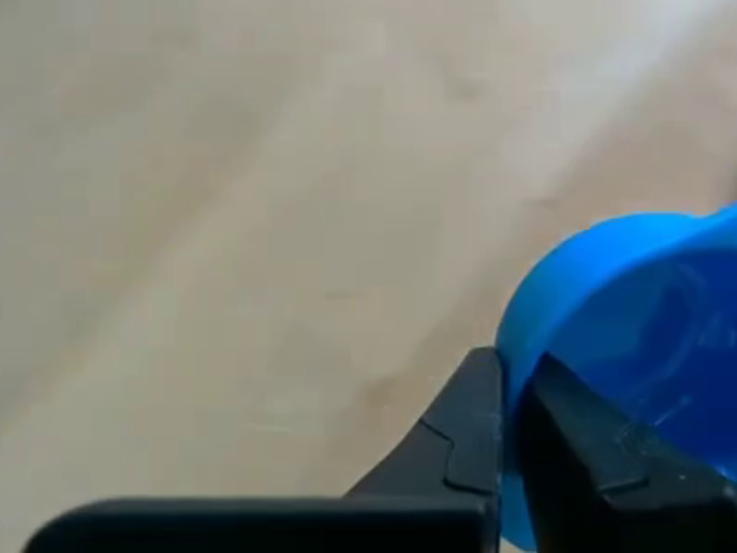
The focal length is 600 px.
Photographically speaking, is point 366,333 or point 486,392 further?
point 366,333

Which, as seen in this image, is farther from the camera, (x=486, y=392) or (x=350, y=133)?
(x=350, y=133)

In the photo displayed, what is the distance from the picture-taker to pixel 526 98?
214 mm

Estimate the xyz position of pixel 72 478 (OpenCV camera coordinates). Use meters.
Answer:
(-0.103, 0.071, 0.224)

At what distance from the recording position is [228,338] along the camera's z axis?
22.0cm

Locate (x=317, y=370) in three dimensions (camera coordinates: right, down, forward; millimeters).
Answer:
(-18, 35, 228)

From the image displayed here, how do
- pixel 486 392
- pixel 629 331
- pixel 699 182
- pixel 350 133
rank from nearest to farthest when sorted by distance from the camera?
pixel 486 392 → pixel 629 331 → pixel 350 133 → pixel 699 182

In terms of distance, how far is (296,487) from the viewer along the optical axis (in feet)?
0.782

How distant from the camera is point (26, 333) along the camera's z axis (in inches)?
8.26

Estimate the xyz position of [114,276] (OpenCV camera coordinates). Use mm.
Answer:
(-83, 0, 210)

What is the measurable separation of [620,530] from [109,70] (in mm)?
197

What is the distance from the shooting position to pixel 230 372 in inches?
8.78

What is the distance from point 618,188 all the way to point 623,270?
0.152 metres

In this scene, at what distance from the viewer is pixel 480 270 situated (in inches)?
8.98

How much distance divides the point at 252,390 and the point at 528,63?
0.515 ft

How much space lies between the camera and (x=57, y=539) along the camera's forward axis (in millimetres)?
38

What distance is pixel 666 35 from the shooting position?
21.6 centimetres

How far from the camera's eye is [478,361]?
3.67 inches

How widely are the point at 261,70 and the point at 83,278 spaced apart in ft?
0.295

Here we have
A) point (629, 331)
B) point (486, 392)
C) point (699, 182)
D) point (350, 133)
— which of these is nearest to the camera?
point (486, 392)

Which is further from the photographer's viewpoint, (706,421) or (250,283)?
(250,283)

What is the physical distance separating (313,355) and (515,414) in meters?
0.149

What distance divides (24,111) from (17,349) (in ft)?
0.252
